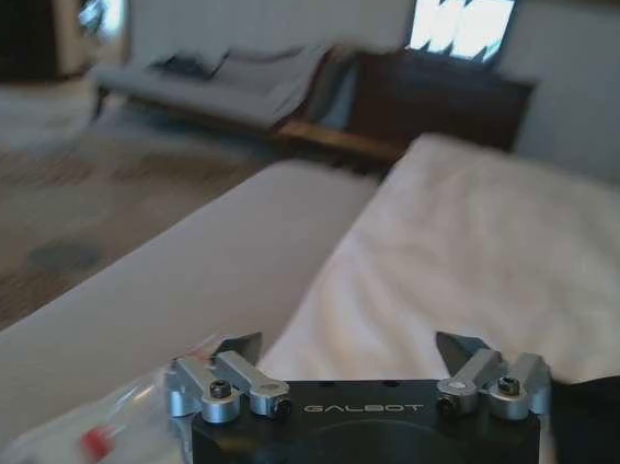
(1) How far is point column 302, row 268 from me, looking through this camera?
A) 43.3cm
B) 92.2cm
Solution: B
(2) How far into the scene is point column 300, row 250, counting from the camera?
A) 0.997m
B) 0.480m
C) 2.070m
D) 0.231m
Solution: A
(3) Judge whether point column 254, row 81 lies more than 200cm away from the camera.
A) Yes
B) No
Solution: A
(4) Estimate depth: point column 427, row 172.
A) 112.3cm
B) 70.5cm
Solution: A
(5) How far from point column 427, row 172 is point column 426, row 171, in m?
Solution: 0.011m.
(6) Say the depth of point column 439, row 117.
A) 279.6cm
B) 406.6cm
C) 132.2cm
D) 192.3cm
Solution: A
